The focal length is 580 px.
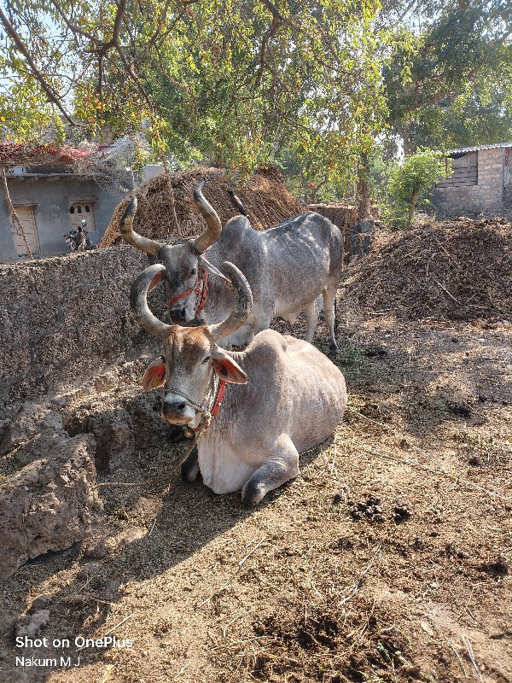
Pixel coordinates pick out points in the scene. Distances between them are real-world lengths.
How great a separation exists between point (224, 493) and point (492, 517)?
175 centimetres

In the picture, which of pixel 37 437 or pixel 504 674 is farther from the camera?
pixel 37 437

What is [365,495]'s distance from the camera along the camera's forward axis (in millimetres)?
4027

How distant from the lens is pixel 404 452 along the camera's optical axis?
464 cm

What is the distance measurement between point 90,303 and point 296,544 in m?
2.54

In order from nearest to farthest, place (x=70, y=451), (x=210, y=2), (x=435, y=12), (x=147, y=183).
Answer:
(x=70, y=451) < (x=210, y=2) < (x=147, y=183) < (x=435, y=12)

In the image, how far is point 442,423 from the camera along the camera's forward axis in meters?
5.13

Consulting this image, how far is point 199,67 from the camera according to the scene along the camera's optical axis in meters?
9.45

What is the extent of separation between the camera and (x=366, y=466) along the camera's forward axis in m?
4.44

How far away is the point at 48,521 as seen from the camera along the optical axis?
3.29m

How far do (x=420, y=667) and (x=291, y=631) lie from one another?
604 millimetres

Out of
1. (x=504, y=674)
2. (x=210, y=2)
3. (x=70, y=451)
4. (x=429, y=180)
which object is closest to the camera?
(x=504, y=674)

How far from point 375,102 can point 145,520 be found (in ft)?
17.4

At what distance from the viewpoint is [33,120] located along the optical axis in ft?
24.2

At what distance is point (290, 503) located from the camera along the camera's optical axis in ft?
13.1

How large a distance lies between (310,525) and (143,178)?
1408 cm

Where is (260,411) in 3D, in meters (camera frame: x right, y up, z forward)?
(0.03, -0.50, 4.16)

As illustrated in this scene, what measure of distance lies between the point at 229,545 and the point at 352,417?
215 cm

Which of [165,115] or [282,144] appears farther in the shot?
[165,115]

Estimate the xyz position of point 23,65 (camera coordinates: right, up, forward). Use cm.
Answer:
(-217, 257, 545)

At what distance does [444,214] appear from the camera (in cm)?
1920

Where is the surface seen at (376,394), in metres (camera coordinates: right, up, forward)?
(1.22, -0.54, 5.89)

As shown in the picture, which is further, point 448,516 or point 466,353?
point 466,353
